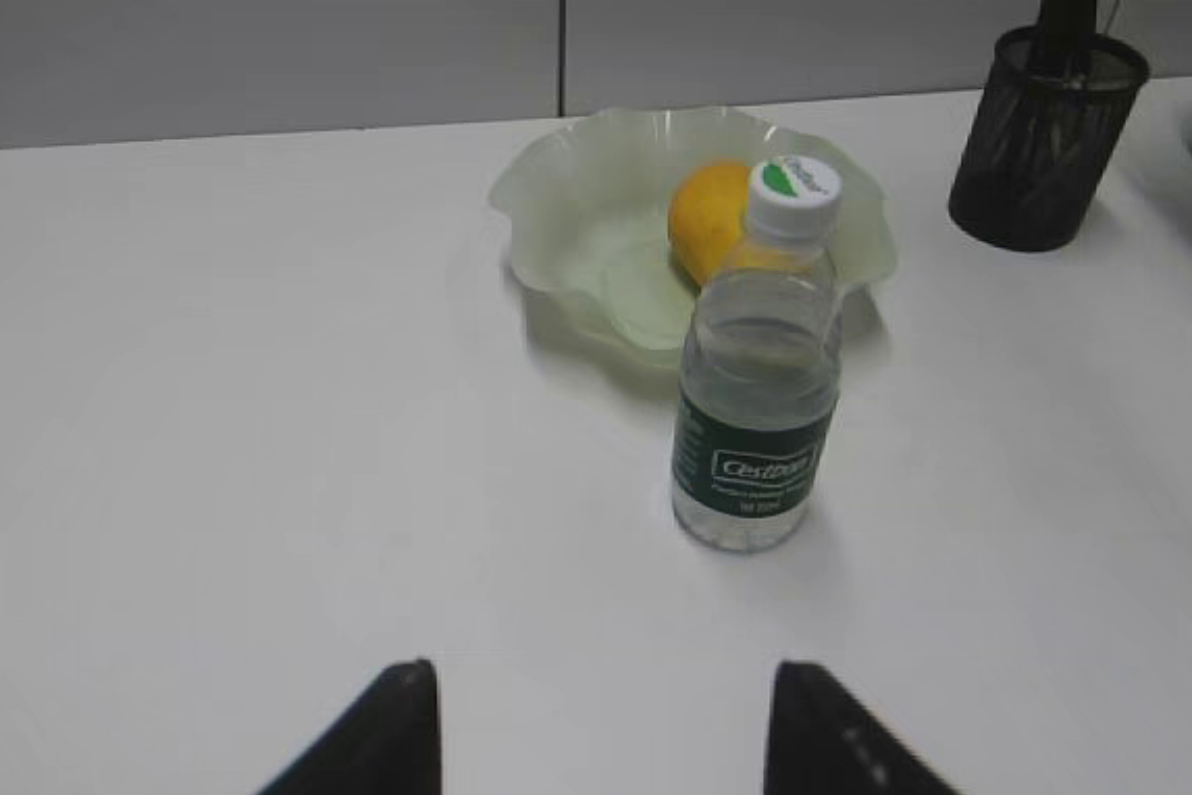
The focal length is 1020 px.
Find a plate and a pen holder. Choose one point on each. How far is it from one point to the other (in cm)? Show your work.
Plate: at (560, 207), depth ≈ 57.8 cm
Pen holder: at (1037, 148), depth ≈ 56.7 cm
Difference across the image ≈ 26.3 cm
Depth difference = 57.8 - 56.7 = 1.1 cm
Total distance = √(difference across the image² + depth difference²) = √(26.3² + 1.1²) = 26.3 cm
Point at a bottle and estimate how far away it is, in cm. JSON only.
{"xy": [754, 417], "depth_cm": 38.7}
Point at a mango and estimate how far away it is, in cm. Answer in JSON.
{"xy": [704, 207], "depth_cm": 54.2}
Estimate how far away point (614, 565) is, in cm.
44.0
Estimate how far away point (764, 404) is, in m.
0.383
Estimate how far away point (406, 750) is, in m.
0.100
